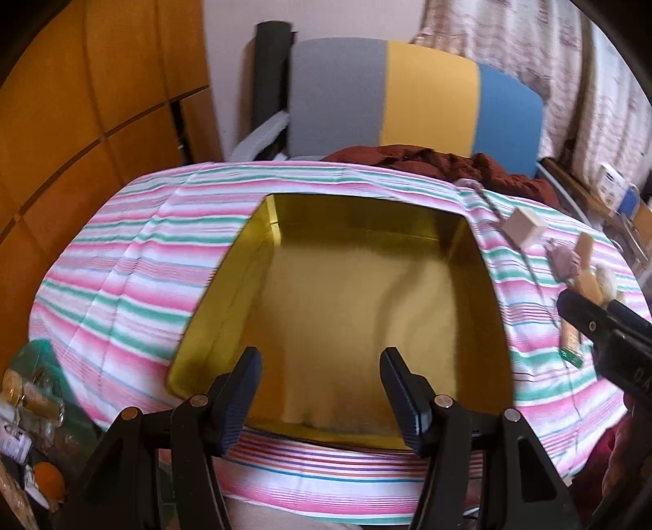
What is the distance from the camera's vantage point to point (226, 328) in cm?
24.7

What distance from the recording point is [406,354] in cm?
22.8

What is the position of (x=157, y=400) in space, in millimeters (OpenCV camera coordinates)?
(-167, 118, 196)

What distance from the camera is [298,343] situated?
0.24m

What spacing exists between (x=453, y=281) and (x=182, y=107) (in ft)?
3.94

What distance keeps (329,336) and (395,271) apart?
116 millimetres

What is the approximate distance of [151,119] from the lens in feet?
2.11

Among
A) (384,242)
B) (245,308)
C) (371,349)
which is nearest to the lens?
(371,349)

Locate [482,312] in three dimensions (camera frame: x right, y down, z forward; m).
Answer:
(0.169, 0.029, 0.221)

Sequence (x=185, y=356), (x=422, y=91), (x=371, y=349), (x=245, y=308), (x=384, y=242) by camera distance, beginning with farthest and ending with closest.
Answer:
(x=422, y=91) > (x=384, y=242) > (x=245, y=308) > (x=371, y=349) > (x=185, y=356)

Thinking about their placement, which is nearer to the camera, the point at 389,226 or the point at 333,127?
the point at 389,226

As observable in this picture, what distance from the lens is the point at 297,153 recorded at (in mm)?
943

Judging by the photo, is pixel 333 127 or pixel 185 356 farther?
pixel 333 127

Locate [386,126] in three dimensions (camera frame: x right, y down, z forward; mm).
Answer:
(256, -609, 802)

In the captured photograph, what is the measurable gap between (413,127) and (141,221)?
37.00 inches

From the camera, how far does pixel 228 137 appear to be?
3.982 ft

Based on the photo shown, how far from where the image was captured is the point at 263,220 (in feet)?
1.05

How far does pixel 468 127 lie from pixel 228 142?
4.128ft

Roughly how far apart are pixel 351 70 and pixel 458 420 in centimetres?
104.9

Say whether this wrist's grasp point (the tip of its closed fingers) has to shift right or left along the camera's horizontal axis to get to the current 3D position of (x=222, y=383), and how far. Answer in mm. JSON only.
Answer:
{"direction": "left", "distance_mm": 38}

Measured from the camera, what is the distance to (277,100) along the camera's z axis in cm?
86.0

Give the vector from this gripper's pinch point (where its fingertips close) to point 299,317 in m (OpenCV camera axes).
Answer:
(-0.021, -0.001, 0.127)

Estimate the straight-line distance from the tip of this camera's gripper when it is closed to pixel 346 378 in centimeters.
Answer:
10.2

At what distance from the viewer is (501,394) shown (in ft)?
0.50

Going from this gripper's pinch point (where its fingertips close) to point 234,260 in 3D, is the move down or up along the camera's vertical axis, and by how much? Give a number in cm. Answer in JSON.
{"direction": "up", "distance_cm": 6.2}

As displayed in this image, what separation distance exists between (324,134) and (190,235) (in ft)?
2.52

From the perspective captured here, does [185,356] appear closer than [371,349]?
Yes
